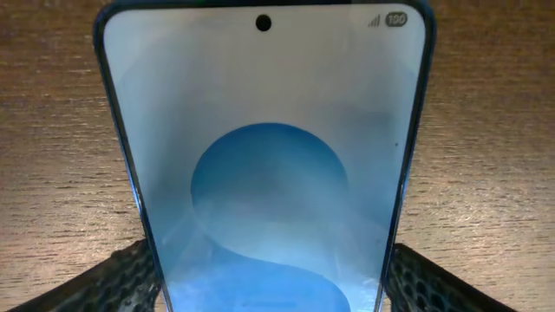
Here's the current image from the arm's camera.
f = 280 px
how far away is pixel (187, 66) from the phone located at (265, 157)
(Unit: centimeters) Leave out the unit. 2.8
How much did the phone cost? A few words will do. Can't tell from the photo.
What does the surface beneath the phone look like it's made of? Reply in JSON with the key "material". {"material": "wood"}
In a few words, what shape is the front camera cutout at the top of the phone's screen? A small round dot.
